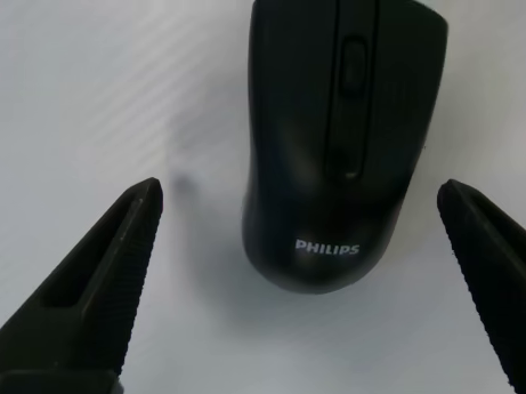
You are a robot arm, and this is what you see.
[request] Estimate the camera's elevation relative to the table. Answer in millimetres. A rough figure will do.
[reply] It's 137 mm up.
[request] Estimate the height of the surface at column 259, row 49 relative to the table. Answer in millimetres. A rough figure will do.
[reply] Its height is 24 mm.
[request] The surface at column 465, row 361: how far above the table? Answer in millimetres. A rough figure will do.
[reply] It's 0 mm up.
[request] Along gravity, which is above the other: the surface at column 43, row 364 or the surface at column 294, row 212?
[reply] The surface at column 43, row 364 is higher.
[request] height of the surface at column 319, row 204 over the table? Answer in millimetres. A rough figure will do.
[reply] It's 37 mm up.
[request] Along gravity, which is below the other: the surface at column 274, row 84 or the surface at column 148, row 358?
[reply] It's the surface at column 148, row 358.
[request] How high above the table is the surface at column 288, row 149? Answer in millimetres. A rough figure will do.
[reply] It's 33 mm up.
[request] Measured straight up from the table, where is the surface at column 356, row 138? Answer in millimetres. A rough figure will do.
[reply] Its height is 34 mm.
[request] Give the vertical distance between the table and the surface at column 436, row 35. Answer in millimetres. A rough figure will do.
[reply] Its height is 23 mm.
